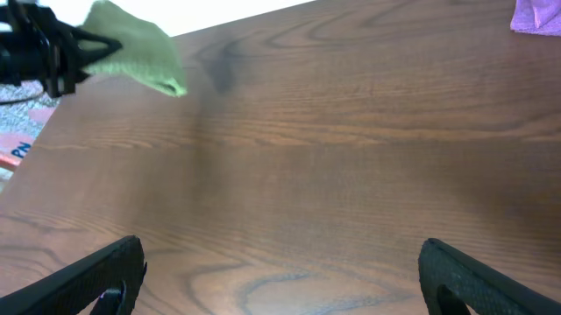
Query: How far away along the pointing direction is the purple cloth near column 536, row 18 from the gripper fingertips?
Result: 12.3 inches
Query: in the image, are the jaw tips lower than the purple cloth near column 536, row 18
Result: yes
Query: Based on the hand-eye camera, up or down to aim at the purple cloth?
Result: up
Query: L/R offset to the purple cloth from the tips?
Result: right: 12.3 inches
